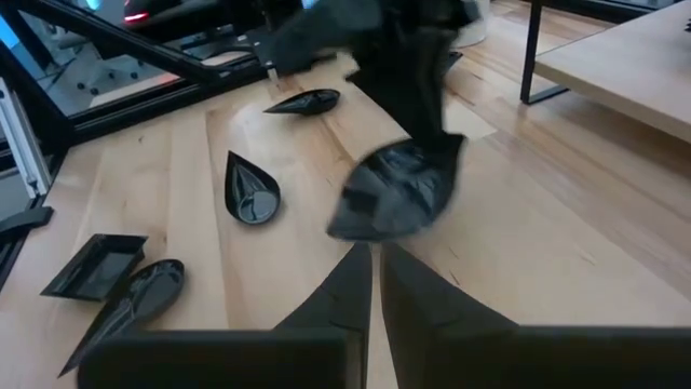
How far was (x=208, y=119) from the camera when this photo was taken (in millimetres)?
469

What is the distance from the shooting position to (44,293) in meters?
0.270

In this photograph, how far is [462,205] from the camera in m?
0.272

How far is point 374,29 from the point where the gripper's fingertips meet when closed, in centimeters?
11.2

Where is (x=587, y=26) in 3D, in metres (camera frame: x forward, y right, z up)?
(0.447, 0.314, 0.220)

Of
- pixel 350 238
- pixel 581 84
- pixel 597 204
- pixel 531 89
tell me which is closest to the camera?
pixel 350 238

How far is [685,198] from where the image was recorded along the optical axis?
0.781 feet

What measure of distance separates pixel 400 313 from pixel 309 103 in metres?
0.361

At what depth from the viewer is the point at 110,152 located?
1.500 ft

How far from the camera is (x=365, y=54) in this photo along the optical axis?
215mm

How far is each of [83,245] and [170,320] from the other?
4.98 inches

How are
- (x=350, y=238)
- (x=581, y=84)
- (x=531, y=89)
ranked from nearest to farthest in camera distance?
(x=350, y=238), (x=581, y=84), (x=531, y=89)

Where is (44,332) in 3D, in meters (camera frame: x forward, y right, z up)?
(0.262, -0.225, -0.101)

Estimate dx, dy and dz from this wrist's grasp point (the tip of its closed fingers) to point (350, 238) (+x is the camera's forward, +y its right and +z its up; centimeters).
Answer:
(11.6, -0.6, -0.7)

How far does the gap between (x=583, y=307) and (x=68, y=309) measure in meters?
0.362

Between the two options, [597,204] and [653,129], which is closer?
[597,204]

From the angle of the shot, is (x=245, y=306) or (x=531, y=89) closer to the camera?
(x=245, y=306)

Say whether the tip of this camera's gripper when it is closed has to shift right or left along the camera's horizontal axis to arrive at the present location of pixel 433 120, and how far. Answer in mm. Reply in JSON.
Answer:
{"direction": "right", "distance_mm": 47}

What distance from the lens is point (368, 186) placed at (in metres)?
0.228

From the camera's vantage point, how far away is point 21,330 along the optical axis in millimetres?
268

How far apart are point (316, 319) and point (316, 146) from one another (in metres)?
0.322

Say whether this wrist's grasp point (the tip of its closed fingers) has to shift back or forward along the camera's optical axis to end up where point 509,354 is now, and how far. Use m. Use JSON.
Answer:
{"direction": "back", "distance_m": 0.068}

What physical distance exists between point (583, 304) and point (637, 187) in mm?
115

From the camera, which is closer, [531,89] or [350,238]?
[350,238]

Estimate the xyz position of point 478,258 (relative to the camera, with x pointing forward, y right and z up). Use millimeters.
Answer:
(235, 91, -41)

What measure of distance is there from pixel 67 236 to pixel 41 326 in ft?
0.356

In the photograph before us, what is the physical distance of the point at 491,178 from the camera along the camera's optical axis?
287 mm
